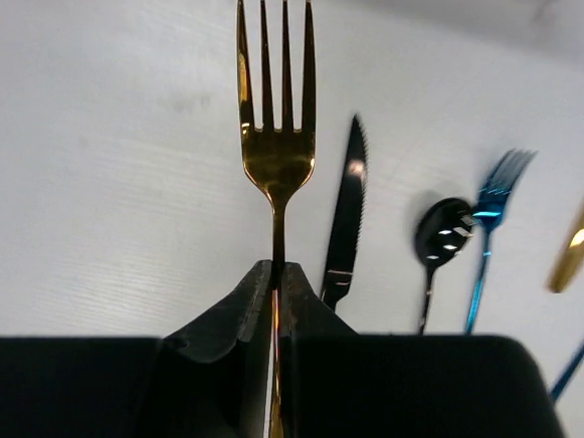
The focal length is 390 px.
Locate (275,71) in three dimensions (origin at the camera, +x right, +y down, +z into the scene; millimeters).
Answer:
(-10, -90, 241)

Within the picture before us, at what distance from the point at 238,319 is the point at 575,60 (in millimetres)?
308

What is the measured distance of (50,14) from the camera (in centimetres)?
22.6

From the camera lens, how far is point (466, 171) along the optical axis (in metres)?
0.273

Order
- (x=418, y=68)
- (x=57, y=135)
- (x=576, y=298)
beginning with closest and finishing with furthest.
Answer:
(x=57, y=135), (x=418, y=68), (x=576, y=298)

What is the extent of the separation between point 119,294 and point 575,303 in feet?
1.113

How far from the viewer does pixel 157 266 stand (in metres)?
0.256

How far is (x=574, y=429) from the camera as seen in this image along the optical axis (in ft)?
1.054

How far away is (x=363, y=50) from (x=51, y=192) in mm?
214

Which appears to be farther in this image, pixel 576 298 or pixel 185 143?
pixel 576 298

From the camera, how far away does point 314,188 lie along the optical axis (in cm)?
26.1

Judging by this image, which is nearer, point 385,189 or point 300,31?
point 300,31

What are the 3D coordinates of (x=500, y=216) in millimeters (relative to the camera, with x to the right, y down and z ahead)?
(150, -2, 281)

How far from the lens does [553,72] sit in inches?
10.63

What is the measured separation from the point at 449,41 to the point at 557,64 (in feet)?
0.268

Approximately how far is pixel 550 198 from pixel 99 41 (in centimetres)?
32.1

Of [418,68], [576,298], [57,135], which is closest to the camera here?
[57,135]

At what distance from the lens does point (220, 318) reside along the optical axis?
0.291 ft

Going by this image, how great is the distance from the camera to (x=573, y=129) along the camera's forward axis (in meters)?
0.279

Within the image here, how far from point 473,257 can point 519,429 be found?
281mm

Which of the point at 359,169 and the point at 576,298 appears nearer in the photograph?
the point at 359,169

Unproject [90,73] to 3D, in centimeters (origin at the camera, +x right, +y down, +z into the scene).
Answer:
(-12.0, -8.6, 23.3)

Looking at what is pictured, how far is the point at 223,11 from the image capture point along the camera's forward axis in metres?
0.237
